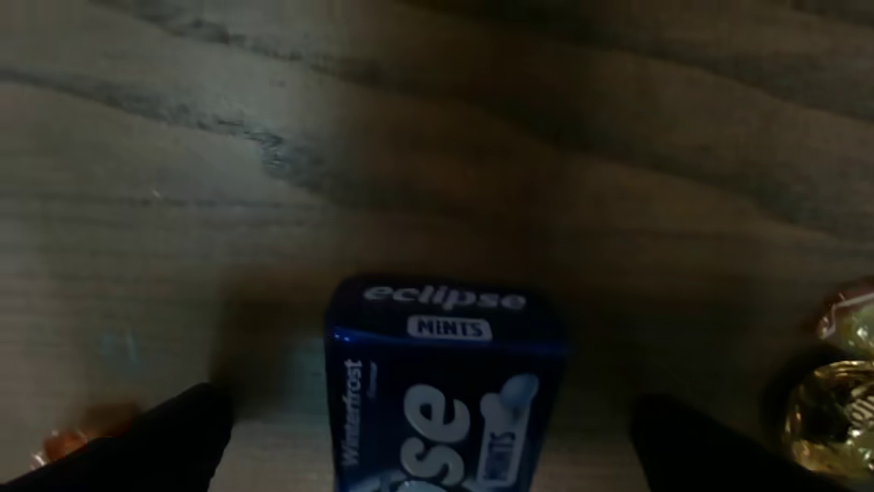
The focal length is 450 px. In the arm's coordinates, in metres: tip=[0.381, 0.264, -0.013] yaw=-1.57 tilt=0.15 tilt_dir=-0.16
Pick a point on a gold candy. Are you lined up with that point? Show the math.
Gold candy: pixel (830, 402)
Spot straight below the gripper: (435, 387)
Error right in the picture ≈ 0.080 m
Error up in the picture ≈ 0.004 m
Picture right, in the arm's axes = (cos(yaw), sin(yaw)) = (cos(-1.57), sin(-1.57)) = (0.001, -1.000)
Picture up, in the arm's axes = (-sin(yaw), cos(yaw)) = (1.000, 0.001)
Move = error right × picture right + error up × picture up = 0.080 × (0.001, -1.000) + 0.004 × (1.000, 0.001) = (0.004, -0.080) m
New position = tip + move = (0.381, 0.264) + (0.004, -0.080) = (0.385, 0.184) m
Length of the move = √(0.004² + (-0.080)²) = 0.080 m
Lined up (within 0.02 m)? 0.080 ≥ 0.02, so no
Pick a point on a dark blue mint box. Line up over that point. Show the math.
Dark blue mint box: pixel (444, 397)
Spot straight below the gripper: (435, 387)
Error right in the picture ≈ 0.001 m
Error up in the picture ≈ 0.017 m (measured in the arm's xy plane; from this camera angle, the point appears below the landing spot)
Picture right, in the arm's axes = (cos(yaw), sin(yaw)) = (cos(-1.57), sin(-1.57)) = (0.001, -1.000)
Picture up, in the arm's axes = (-sin(yaw), cos(yaw)) = (1.000, 0.001)
Move = error right × picture right + error up × picture up = 0.001 × (0.001, -1.000) + 0.017 × (1.000, 0.001) = (0.017, -0.001) m
New position = tip + move = (0.381, 0.264) + (0.017, -0.001) = (0.398, 0.263) m
Length of the move = √(0.017² + (-0.001)²) = 0.017 m
Lined up before the move (within 0.02 m)? 0.017 < 0.02, so yes
